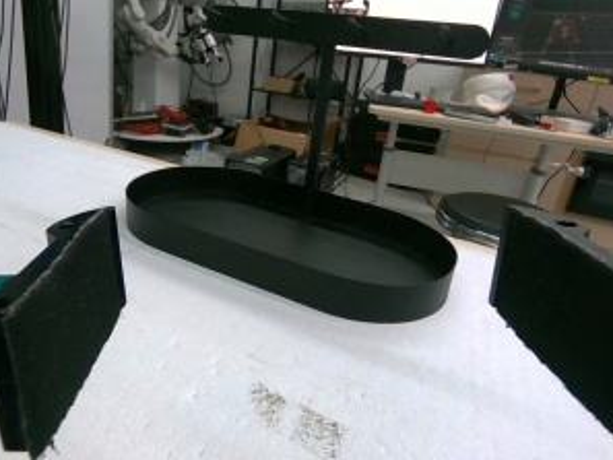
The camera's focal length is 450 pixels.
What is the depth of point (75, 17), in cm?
223.0
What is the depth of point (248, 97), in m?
3.343
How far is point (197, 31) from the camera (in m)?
3.077
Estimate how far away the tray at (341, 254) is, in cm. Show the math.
Actual size ~ 28.8 cm
Edge pixels: (127, 197), (449, 287)
Size in pixels = sqrt((449 - 127)**2 + (287 - 197)**2) = 334 px
Depth = focal length * actual size / size in pixels = 450 * 28.8 / 334 = 38.8 cm
